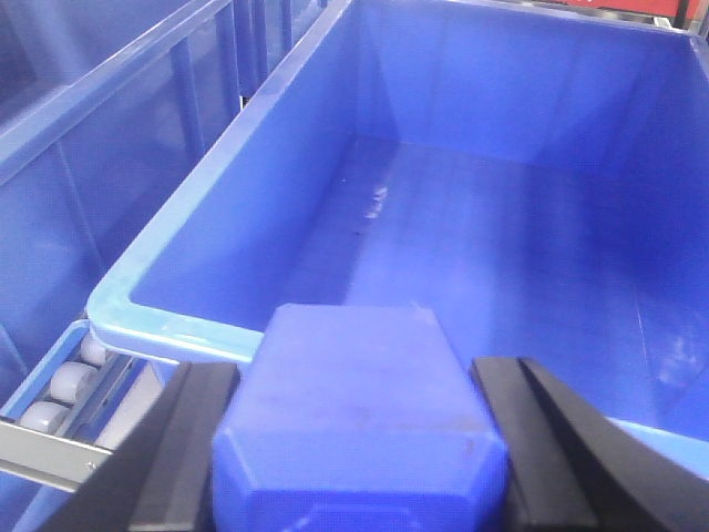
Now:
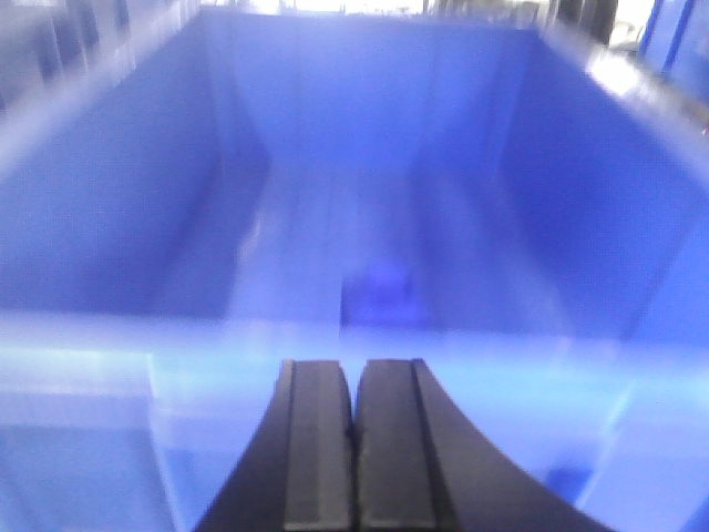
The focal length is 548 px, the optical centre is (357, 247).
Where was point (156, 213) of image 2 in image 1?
[303, 186]
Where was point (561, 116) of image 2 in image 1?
[691, 144]
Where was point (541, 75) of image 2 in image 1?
[681, 94]
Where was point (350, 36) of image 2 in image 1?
[495, 30]
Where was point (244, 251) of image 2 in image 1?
[368, 224]
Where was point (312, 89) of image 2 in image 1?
[450, 75]
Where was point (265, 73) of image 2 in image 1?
[408, 56]
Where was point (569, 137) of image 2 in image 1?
[695, 168]
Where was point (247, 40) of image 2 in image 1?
[397, 25]
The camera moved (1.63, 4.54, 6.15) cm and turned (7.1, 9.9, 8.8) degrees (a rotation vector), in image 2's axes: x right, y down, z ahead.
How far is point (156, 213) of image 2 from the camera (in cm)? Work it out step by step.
Same point in image 1: (303, 186)
Lens distortion: small
Without the rotation = (303, 186) rotated by (-7.1, -9.9, -8.8) degrees = (202, 270)
Shift in y = 270 - 213 = 57 px
Pixels from centre = 270 - 247 = 23 px
Depth = (focal length * move down - pixels from centre * move ahead) / shift = (548 * 4.54 - 23 * 6.15) / 57 = (2487.92 - 141.45) / 57 = 2346.47 / 57 = 41.2 cm
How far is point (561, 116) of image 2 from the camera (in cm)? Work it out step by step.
Same point in image 1: (691, 144)
Lens distortion: small
Without the rotation = (691, 144) rotated by (-7.1, -9.9, -8.8) degrees = (556, 180)
Shift in y = 180 - 116 = 64 px
Pixels from centre = 180 - 247 = -67 px
Depth = (focal length * move down - pixels from centre * move ahead) / shift = (548 * 4.54 - (-67) * 6.15) / 64 = (2487.92 - (-412.05)) / 64 = 2899.97 / 64 = 45.3 cm
